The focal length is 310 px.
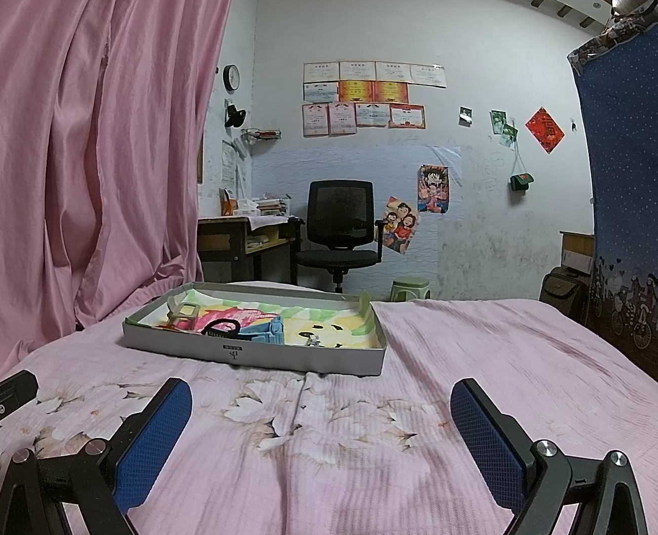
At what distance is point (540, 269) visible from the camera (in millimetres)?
2160

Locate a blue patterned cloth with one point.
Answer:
(653, 205)

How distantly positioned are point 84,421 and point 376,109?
2.467 m

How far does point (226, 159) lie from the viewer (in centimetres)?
184.7

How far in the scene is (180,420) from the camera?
89 mm

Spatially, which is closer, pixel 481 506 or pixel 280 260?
pixel 481 506

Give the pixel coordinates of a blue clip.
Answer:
(268,331)

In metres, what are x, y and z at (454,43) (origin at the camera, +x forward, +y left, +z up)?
(1.984, -1.085, 1.950)

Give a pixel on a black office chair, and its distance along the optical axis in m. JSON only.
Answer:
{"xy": [339, 235], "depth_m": 2.103}

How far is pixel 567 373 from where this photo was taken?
0.306 metres

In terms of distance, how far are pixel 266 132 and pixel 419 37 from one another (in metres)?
1.567

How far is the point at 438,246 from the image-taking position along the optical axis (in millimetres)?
2250

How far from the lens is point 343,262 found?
1.769 m

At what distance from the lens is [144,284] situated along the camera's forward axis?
3.069 ft

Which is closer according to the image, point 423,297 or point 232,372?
point 232,372

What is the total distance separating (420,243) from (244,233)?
1463 mm

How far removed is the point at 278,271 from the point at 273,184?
677 millimetres

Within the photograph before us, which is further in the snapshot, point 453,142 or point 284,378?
point 453,142

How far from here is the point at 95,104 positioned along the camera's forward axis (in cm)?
53.2

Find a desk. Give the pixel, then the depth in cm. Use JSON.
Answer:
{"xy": [246, 235], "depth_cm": 124.0}

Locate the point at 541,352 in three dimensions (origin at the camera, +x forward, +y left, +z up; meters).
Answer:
(0.381, -0.329, -0.123)
